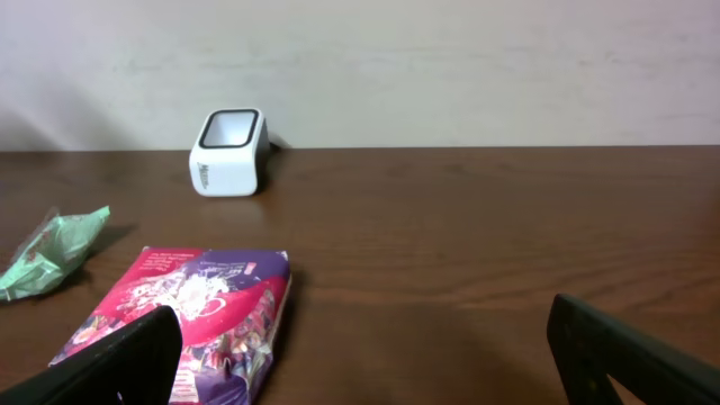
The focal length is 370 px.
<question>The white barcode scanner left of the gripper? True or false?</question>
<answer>true</answer>
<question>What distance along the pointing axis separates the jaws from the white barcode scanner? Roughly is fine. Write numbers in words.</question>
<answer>three hundred eighty-one millimetres</answer>
